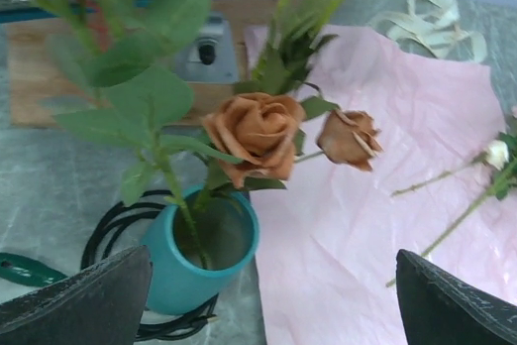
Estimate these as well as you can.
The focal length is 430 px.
If the vase were picked up and set down at the bloom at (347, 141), which way would it have moved across the image: left or right? Answer: right
The vase at (186, 285) needs to end up where the big peach rose at (254, 123) is; how far left/right, up/down and forward/back should it go by the camera's axes? Answer: right by 6.2 centimeters; up by 10.1 centimeters; back by 12.2 centimeters
Is the bloom located up or down from the vase, as seen in the picture? Answer: up
After a forward step of 6 centimeters, would the gripper's fingertips sit short of the bloom? Answer: yes
